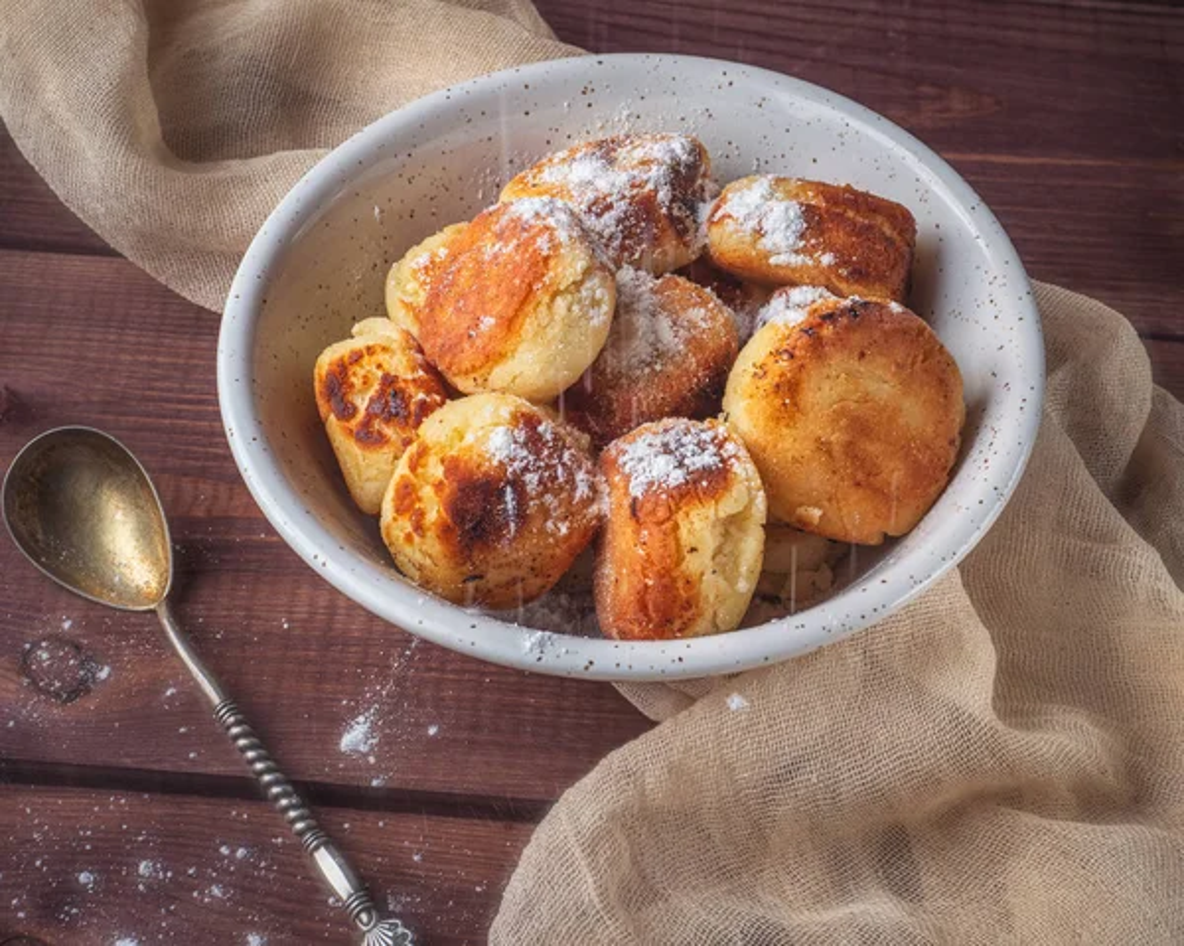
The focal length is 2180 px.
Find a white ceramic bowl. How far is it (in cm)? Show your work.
Position in the image: (460, 180)
Edge pixels: (223, 322), (1035, 322)
Size in pixels = 1035 - 223 = 812 px
True size ~ 18.5 cm
Depth = focal length * true size / size in pixels = 2180 * 18.5 / 812 = 49.7 cm
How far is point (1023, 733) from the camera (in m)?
0.488
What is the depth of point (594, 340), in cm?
46.1
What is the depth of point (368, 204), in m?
0.505
